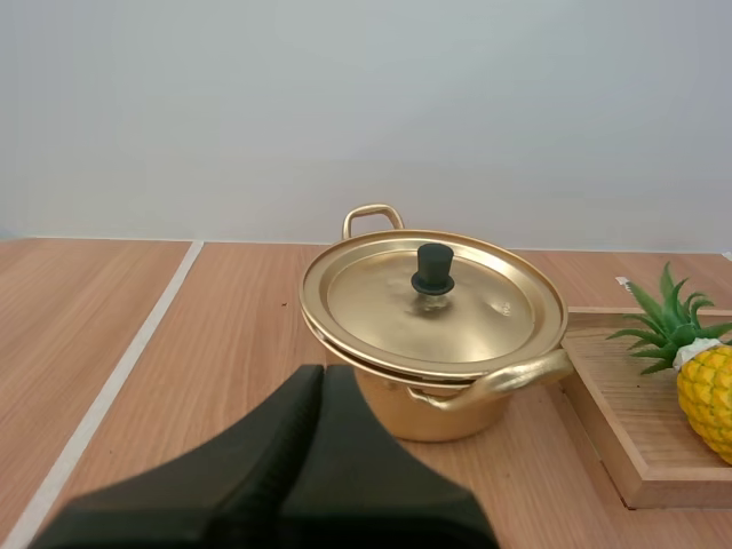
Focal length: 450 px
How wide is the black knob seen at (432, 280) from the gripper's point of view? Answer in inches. Something like 0.8 inches.
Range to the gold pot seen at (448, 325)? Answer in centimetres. Maybe 25.9 centimetres.
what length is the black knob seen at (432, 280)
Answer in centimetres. around 3.2 centimetres
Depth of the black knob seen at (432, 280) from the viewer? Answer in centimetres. Estimated at 28.1 centimetres.
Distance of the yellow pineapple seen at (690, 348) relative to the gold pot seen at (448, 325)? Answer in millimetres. My estimate is 163 millimetres.
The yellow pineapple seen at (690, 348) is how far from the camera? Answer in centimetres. Roughly 28.4 centimetres from the viewpoint.
